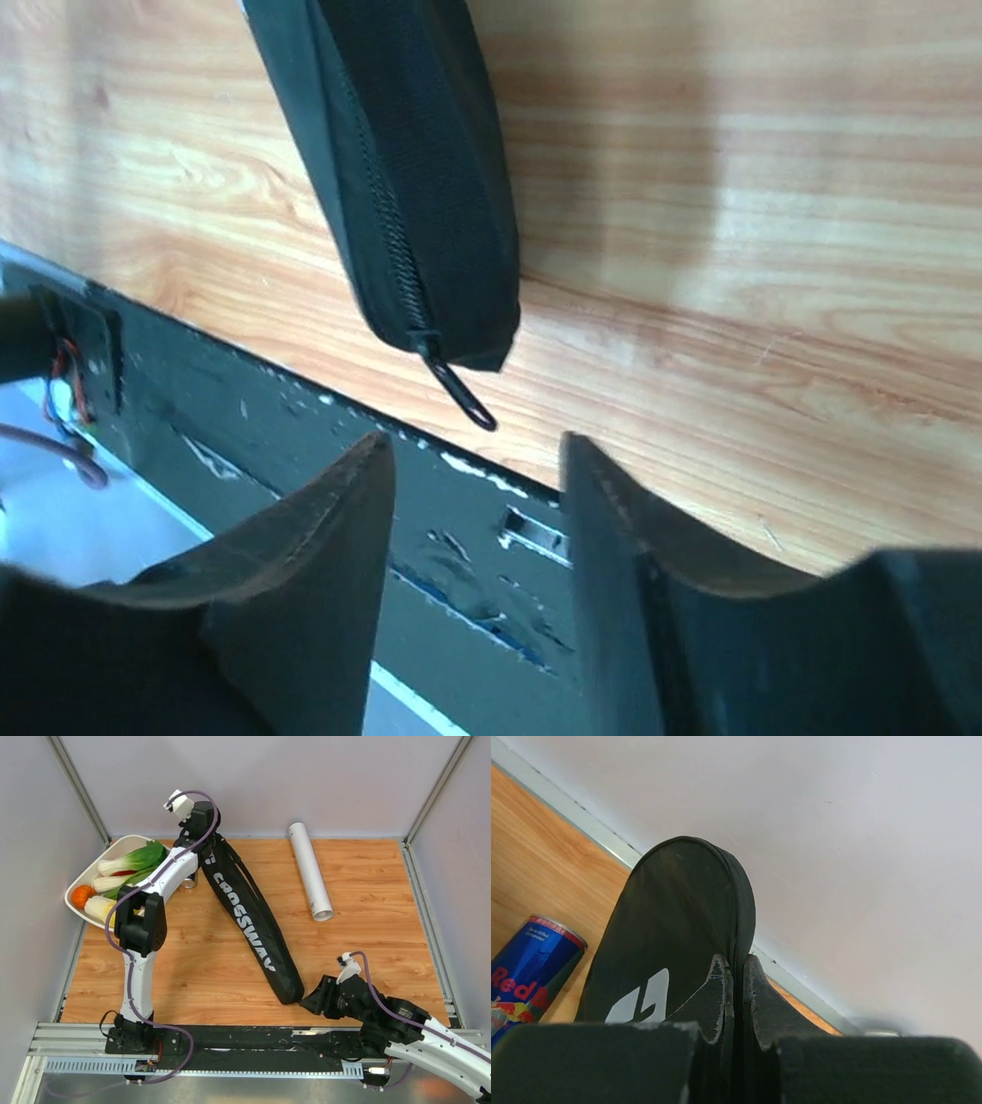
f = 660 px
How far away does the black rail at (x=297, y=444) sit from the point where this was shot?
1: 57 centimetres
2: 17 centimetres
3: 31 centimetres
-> 3: 31 centimetres
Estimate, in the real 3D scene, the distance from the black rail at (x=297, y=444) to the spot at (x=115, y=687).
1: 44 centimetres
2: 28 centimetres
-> 2: 28 centimetres
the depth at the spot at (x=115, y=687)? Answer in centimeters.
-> 4 centimetres
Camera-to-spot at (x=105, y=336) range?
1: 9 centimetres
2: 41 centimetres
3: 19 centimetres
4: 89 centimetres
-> 2: 41 centimetres
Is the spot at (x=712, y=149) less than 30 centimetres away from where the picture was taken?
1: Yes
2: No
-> 1: Yes
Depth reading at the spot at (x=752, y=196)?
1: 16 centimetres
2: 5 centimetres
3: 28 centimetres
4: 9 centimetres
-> 1: 16 centimetres
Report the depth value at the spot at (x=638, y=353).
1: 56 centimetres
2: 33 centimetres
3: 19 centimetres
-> 3: 19 centimetres
